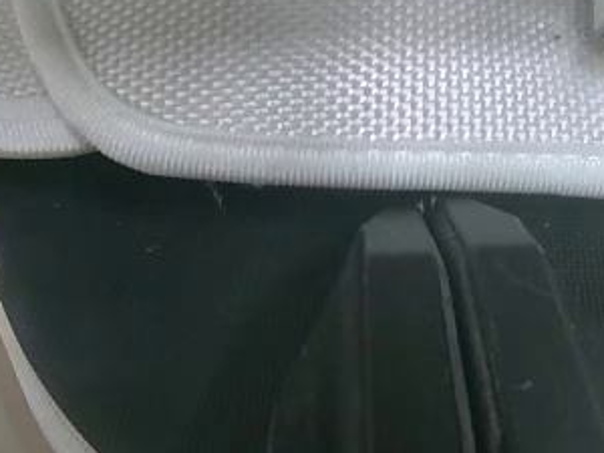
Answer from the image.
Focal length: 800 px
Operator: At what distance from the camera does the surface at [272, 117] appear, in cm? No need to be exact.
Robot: 10 cm
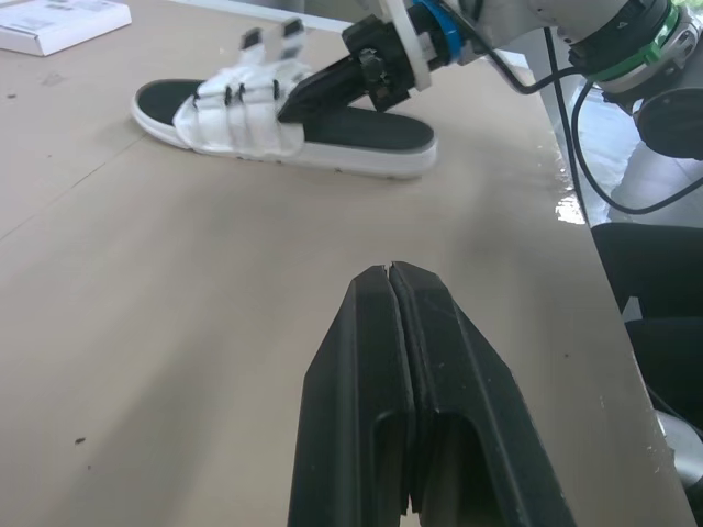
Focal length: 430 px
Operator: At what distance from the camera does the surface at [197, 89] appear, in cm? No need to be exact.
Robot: 37 cm
